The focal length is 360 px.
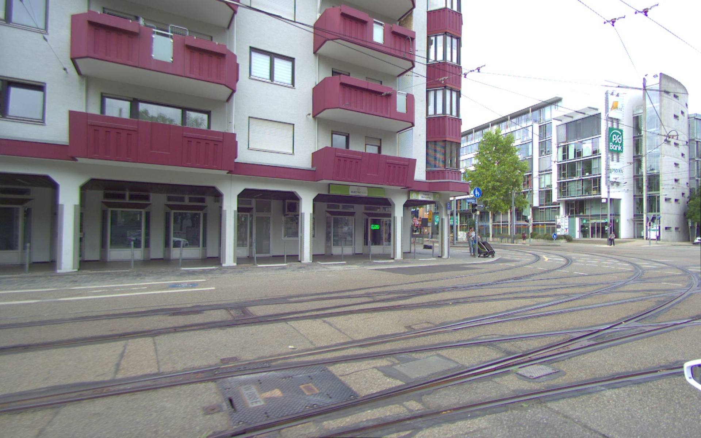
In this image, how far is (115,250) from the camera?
49.8ft

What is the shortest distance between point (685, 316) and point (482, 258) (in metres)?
10.4

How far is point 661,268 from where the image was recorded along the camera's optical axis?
12.6 metres

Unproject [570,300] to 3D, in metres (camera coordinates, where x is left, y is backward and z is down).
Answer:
(-4.23, -6.99, 1.48)

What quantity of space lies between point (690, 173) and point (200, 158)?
79.7 meters

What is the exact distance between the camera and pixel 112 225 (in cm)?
1521

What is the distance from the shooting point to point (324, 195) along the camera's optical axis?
67.2 feet

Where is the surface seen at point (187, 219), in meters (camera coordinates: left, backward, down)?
(7.69, -16.65, -0.09)

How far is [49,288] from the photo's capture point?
827cm

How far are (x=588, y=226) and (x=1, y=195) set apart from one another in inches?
3016

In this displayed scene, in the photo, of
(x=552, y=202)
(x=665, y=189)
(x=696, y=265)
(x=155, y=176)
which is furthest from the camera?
(x=552, y=202)

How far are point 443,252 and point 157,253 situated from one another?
14202mm

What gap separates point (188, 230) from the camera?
16.7 metres

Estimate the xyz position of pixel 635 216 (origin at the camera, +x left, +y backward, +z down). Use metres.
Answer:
(-47.06, -59.88, -0.84)

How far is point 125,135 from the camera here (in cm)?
1116

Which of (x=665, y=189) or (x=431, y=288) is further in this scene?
(x=665, y=189)

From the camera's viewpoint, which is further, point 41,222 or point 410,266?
point 41,222

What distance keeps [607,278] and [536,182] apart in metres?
69.0

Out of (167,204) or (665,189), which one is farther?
(665,189)

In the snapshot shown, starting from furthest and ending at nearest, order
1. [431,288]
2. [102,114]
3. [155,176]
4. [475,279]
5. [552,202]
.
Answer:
[552,202], [155,176], [102,114], [475,279], [431,288]

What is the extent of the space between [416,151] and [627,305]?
43.2ft

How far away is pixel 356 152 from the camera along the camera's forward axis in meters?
15.3

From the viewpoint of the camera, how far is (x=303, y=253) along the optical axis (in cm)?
1556
